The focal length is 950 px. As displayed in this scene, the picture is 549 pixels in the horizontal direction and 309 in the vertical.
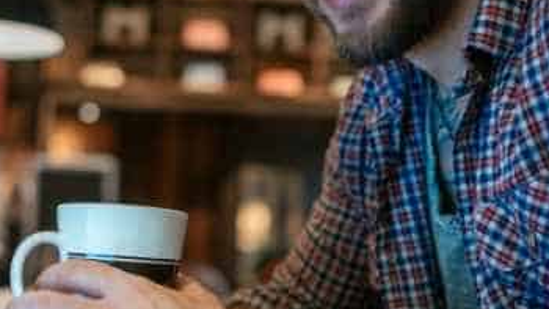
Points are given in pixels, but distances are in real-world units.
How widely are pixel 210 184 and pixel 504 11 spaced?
21.0ft

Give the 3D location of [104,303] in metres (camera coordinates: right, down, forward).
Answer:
(-0.14, 0.12, 0.77)

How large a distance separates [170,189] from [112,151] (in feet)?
1.76

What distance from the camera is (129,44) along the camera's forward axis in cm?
711

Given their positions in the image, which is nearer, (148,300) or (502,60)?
(148,300)

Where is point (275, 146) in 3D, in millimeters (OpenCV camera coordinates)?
(4, -63, 7596)

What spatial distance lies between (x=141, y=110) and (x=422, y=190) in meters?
6.07

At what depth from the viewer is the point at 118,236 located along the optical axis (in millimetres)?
786

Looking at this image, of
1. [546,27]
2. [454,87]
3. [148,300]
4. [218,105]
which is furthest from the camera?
[218,105]

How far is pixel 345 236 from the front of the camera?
54.6 inches

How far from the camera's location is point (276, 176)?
24.8ft

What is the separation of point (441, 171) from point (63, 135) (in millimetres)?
6151

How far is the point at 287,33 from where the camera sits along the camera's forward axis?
7.25 m

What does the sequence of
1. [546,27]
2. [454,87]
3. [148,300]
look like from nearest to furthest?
[148,300], [546,27], [454,87]

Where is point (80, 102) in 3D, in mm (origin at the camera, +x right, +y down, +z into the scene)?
(-1431, -382, 6929)

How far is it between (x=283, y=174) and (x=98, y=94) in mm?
1637

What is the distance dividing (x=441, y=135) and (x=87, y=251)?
24.0 inches

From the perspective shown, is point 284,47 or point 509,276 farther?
point 284,47

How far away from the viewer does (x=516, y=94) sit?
0.98m

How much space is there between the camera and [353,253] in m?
1.38

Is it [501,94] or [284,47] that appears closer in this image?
[501,94]

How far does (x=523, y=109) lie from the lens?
97cm

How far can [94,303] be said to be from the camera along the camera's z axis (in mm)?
777
